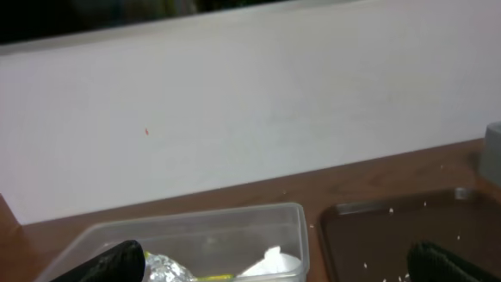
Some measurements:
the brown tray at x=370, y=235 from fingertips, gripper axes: 5.8 inches to the right, 9.4 inches down and 10.7 inches forward
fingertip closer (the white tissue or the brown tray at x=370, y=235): the white tissue
